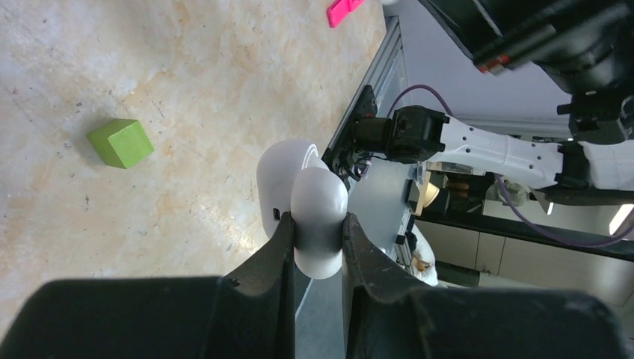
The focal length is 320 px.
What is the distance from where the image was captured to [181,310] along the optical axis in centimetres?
3.2

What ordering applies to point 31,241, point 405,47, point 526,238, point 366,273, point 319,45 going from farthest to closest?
point 526,238 > point 405,47 > point 319,45 > point 31,241 > point 366,273

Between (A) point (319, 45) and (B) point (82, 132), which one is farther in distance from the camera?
(A) point (319, 45)

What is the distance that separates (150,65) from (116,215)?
0.118 meters

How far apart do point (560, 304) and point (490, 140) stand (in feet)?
1.690

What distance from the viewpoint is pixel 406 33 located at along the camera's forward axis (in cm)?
73.6

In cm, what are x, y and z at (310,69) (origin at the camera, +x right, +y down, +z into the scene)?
(-1.6, -15.1, 44.5)

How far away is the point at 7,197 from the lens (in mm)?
187

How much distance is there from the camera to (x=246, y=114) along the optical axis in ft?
1.145

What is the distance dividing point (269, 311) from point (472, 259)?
4.933 m

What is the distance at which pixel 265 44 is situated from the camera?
0.360 metres

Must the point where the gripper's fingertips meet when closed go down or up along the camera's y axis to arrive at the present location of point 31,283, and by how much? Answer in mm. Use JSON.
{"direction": "down", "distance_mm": 46}

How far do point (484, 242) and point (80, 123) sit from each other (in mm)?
4862

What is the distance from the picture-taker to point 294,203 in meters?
0.128

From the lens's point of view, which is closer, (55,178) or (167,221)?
(55,178)

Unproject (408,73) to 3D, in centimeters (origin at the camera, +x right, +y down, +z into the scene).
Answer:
(21.8, -26.8, 81.5)

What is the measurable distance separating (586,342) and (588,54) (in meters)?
0.281

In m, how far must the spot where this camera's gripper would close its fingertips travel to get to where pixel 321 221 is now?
0.022

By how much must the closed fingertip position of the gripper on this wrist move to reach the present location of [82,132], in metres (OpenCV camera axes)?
(-0.161, -0.051, 0.066)

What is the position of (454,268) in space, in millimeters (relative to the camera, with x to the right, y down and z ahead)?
(1849, 1241, 4509)

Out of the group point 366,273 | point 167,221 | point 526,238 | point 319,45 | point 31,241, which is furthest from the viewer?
point 526,238

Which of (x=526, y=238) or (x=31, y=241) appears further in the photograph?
(x=526, y=238)

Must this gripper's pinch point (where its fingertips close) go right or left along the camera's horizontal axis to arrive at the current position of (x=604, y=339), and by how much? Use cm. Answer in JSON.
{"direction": "right", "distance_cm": 2.7}

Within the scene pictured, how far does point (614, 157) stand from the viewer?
0.381 meters

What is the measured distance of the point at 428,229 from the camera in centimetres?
463.5

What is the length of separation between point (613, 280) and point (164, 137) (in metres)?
5.047

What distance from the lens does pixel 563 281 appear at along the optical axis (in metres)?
3.893
